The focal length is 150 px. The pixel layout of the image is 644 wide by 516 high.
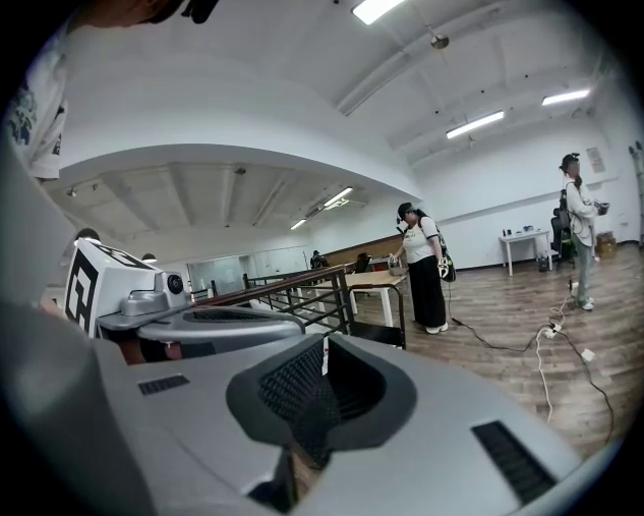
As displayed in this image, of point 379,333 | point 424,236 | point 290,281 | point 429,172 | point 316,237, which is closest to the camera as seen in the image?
point 379,333

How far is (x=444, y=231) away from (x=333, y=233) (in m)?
4.200

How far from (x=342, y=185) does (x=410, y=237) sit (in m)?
3.454

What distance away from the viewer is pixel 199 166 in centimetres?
252.2

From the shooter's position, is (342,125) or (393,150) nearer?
(342,125)

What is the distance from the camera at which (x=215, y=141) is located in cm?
89.0

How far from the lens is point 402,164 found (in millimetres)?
3094

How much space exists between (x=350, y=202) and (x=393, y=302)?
3290 millimetres

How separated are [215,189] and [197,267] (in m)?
3.870

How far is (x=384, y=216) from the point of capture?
4783 mm

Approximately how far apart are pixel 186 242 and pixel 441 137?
872.4 centimetres

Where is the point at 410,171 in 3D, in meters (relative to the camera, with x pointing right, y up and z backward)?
(2.312, 2.280, -3.387)

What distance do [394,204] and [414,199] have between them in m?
0.980

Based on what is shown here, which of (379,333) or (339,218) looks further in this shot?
(339,218)

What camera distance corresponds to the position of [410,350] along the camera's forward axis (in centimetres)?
128.8

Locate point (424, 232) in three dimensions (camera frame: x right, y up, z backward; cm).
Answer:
(111.7, 28.0, -147.5)

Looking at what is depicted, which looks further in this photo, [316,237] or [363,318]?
[316,237]

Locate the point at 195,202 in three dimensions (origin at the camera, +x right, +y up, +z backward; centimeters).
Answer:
(-383.0, 170.7, -376.4)

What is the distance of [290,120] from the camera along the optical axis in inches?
52.61

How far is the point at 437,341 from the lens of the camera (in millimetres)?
1247

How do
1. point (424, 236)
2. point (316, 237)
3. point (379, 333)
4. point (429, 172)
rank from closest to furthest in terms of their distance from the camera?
point (379, 333) < point (424, 236) < point (429, 172) < point (316, 237)

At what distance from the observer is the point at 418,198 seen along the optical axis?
3.384 metres

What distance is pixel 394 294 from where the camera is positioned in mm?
3215
